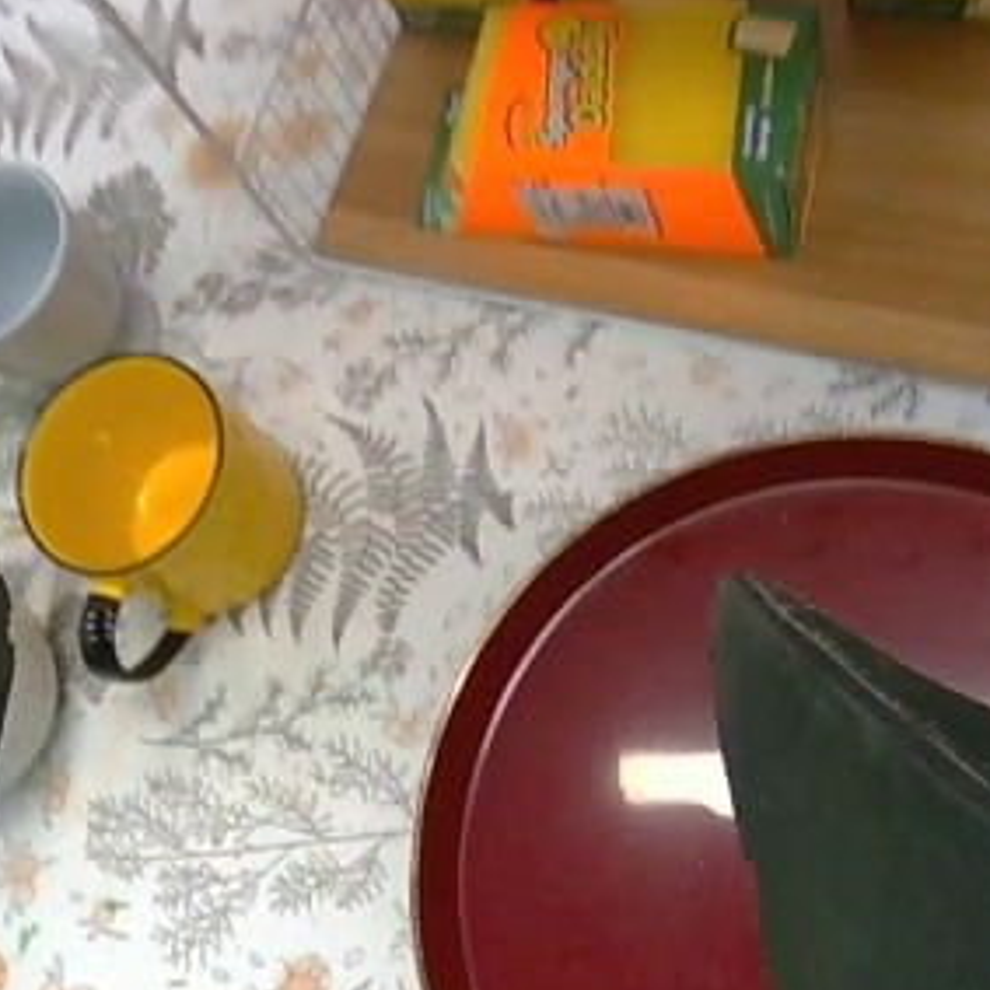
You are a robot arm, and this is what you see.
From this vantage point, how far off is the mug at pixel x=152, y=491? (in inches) Estimated at 22.9 inches.
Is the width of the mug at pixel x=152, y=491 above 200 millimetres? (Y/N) N
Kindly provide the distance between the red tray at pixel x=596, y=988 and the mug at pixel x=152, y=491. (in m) Around 0.262 metres, point to point.
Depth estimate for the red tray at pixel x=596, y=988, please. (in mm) That's 470 millimetres.
